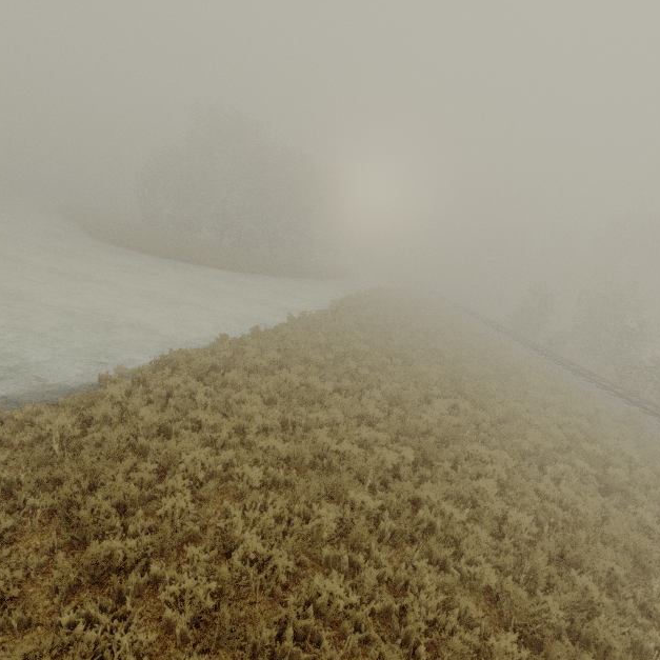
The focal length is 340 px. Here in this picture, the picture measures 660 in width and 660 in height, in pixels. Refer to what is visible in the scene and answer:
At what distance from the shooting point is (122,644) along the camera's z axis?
11.6 feet

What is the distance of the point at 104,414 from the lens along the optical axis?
7150 mm

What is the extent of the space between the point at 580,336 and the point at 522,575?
106 ft

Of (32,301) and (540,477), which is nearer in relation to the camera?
(540,477)

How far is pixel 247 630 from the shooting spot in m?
3.98

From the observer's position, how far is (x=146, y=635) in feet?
12.5

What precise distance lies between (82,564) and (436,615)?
5006mm

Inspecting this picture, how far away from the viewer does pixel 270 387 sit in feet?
33.5

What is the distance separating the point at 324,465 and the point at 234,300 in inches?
670

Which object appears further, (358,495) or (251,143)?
(251,143)

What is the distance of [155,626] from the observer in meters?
4.18

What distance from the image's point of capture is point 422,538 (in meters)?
6.62

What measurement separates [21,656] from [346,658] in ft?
11.9

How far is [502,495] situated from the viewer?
857 cm

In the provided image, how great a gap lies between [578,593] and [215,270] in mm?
30623

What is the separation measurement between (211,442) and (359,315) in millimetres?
16788

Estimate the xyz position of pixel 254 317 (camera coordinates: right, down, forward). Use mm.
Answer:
(-4416, -740, 19512)

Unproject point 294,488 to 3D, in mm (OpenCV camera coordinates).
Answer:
(-755, 3323, 7026)

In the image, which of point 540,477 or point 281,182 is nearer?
point 540,477

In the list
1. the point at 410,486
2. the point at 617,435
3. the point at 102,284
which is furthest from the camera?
the point at 102,284

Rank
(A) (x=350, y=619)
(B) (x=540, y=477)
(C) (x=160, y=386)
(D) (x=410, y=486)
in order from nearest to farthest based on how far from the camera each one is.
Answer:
(A) (x=350, y=619) → (D) (x=410, y=486) → (C) (x=160, y=386) → (B) (x=540, y=477)
